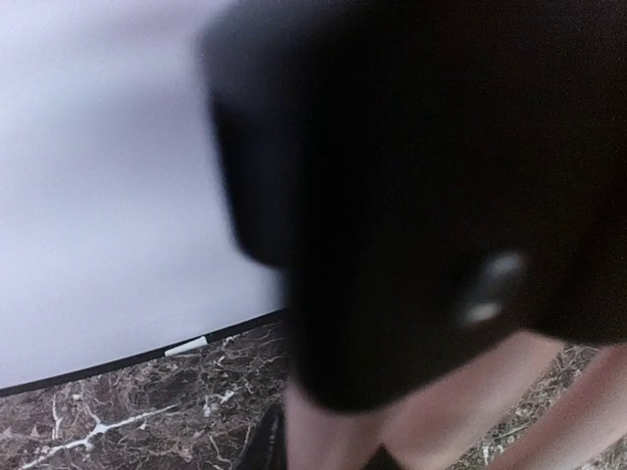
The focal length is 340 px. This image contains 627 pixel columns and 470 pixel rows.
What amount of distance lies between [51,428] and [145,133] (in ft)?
1.212

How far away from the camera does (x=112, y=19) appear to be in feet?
0.773

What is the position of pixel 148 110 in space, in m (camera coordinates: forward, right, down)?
(0.293, -0.155, -0.125)

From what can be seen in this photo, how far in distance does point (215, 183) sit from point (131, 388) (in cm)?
26.8

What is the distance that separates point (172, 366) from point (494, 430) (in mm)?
373

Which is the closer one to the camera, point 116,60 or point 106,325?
point 116,60

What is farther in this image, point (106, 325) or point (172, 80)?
point (106, 325)

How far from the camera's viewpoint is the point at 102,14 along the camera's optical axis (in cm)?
22.9

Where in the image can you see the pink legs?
(339,435)

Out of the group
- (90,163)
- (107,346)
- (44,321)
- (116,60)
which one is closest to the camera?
(116,60)

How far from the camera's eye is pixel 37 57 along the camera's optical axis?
0.218 metres

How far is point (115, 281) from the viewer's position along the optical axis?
353 mm

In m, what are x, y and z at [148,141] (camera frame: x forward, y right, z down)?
(0.306, -0.158, -0.096)

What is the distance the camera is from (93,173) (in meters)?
0.294

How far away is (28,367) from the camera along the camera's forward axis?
0.342 m

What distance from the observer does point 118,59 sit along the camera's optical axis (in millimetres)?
257

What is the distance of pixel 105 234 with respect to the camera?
326 mm

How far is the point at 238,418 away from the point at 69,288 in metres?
0.248
